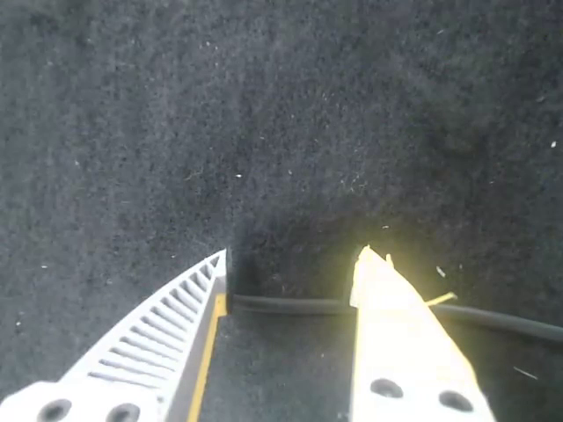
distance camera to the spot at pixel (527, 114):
11.6 cm
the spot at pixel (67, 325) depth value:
13.4 cm
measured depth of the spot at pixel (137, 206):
12.9 cm
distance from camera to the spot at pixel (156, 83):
12.7 cm
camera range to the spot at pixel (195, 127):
12.6 cm
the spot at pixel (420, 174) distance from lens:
12.0 cm
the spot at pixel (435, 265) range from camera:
12.1 cm
